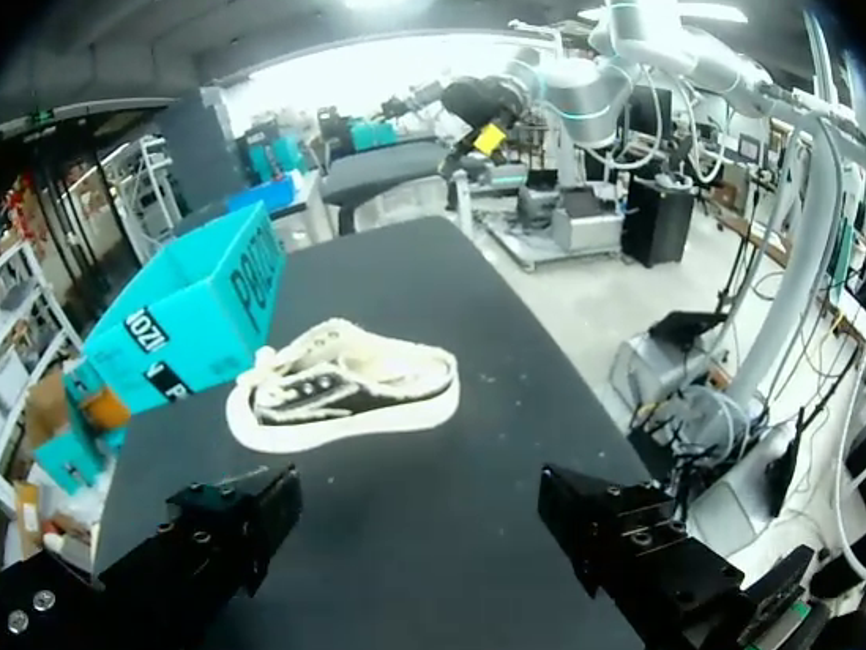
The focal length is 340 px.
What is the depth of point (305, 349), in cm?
32.6
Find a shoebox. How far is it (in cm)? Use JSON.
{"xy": [185, 325], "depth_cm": 35.7}
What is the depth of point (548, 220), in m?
2.122
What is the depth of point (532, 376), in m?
0.361
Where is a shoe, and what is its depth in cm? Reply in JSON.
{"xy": [343, 381], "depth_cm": 27.9}
